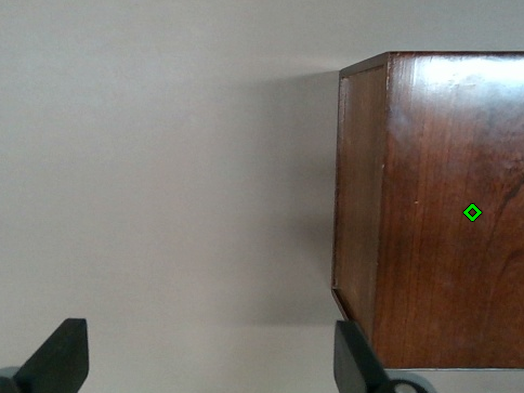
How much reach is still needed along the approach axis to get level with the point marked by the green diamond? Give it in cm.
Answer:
27 centimeters
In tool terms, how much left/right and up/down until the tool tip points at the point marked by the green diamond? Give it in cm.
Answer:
right: 25 centimeters; up: 1 centimeter
